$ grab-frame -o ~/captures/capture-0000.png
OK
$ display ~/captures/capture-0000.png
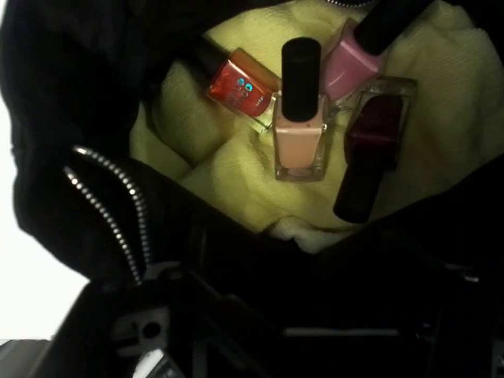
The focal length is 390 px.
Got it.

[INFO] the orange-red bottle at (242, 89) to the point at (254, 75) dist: 1.0 cm
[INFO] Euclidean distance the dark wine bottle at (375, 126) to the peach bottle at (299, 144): 3.8 cm
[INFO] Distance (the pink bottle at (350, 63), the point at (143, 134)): 13.0 cm
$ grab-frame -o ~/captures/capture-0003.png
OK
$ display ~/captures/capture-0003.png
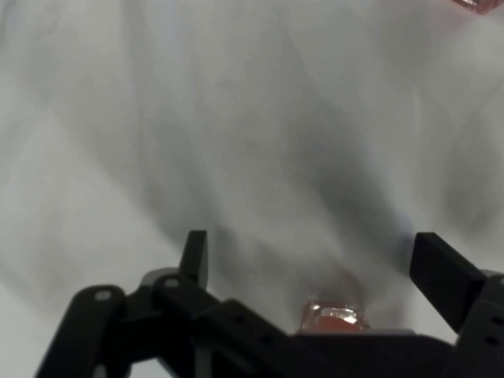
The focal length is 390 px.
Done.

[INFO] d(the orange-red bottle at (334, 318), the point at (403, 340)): 8.6 cm
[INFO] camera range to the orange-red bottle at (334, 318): 17.9 cm
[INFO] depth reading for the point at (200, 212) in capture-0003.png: 17.4 cm
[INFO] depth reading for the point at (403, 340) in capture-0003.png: 9.5 cm
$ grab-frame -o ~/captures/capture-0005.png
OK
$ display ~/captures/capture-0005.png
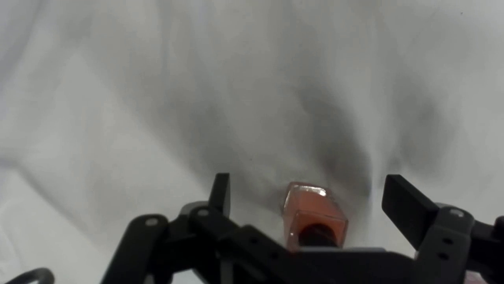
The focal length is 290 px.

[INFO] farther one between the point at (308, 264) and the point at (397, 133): the point at (397, 133)
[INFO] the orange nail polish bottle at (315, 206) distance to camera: 15.4 cm
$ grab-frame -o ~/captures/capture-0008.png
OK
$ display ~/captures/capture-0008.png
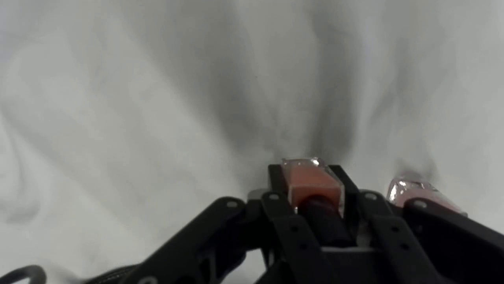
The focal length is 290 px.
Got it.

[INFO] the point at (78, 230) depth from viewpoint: 22.4 cm
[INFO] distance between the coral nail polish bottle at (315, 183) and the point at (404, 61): 10.1 cm
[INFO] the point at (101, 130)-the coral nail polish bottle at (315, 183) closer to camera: the coral nail polish bottle at (315, 183)
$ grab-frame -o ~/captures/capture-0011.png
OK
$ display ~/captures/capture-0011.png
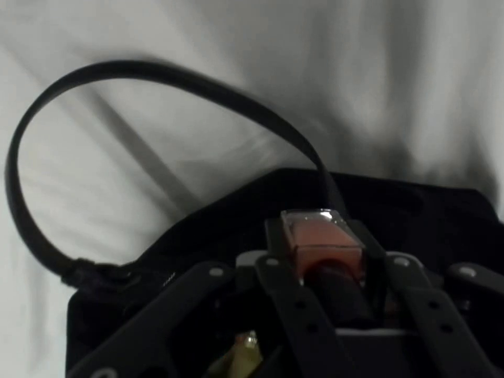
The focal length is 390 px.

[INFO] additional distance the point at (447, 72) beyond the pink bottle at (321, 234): 9.5 cm
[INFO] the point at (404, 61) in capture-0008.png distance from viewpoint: 18.0 cm
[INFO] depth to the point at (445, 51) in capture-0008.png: 17.7 cm
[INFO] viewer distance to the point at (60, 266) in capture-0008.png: 23.5 cm
